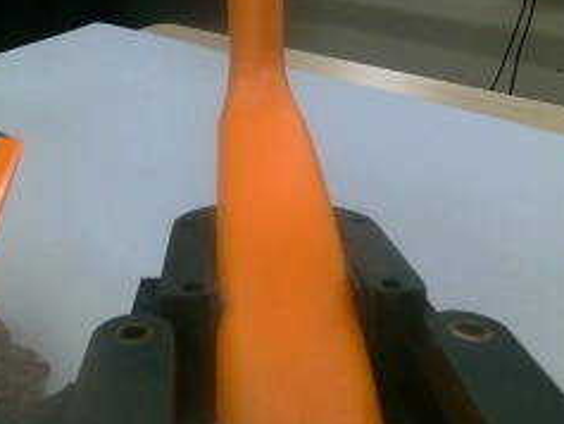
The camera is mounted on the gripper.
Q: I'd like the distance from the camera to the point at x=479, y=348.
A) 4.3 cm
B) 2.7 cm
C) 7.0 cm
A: C
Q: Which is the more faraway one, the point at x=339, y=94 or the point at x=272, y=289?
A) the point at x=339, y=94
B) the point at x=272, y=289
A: A
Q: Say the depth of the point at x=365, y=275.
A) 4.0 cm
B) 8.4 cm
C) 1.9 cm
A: B
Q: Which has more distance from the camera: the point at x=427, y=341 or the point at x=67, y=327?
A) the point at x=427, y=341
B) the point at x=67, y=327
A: B
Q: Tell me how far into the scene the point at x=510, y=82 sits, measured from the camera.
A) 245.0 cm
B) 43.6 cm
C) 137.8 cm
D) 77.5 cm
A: C
